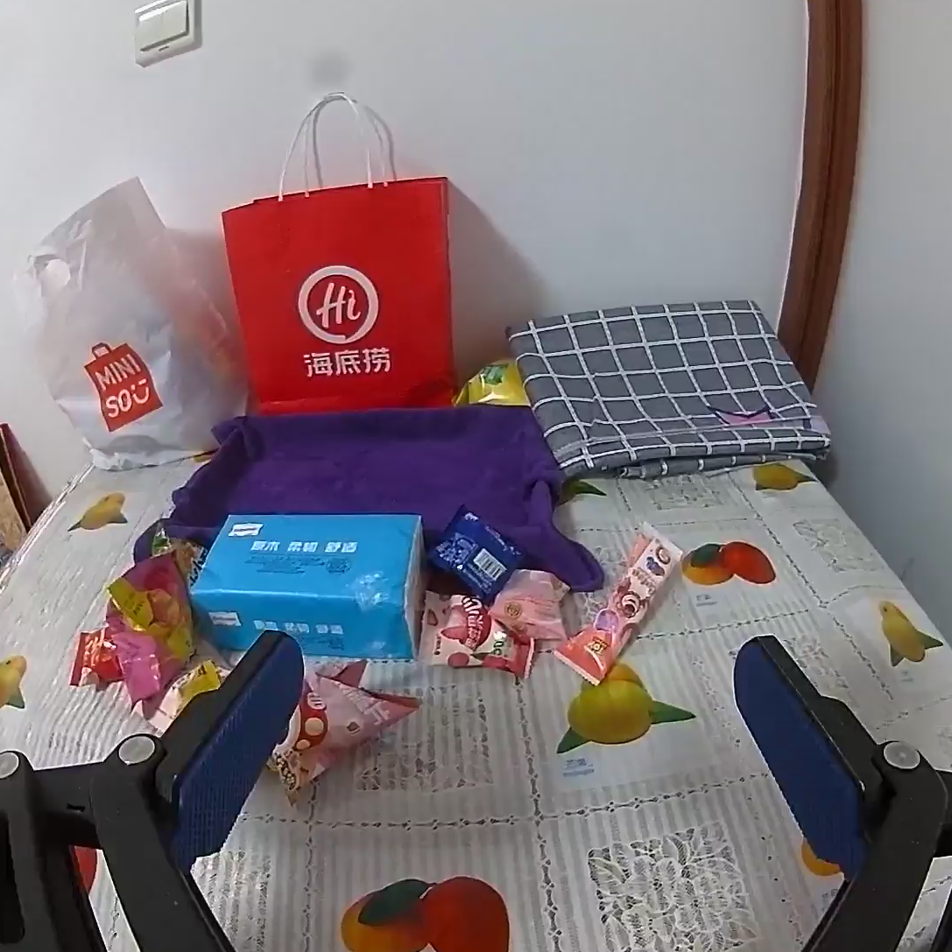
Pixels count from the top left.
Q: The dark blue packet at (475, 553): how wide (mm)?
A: 57 millimetres
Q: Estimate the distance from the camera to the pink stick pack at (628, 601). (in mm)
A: 352 millimetres
